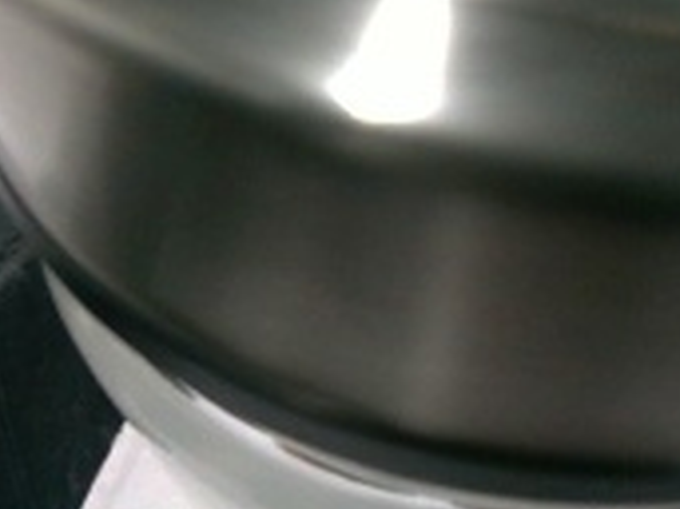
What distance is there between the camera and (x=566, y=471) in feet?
0.195

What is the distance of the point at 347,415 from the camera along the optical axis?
6.2cm

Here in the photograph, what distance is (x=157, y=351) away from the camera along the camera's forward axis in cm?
6.9

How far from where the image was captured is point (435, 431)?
60 millimetres

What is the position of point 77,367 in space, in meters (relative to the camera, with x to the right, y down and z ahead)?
(-0.026, 0.012, 0.092)

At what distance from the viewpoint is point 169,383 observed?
0.230ft

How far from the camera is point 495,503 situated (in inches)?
2.45

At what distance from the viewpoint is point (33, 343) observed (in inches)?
3.32

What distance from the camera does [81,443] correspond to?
0.305 ft

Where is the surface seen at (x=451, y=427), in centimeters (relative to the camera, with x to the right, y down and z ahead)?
(0.8, 1.2, 5.9)

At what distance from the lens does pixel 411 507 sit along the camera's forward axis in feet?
0.211
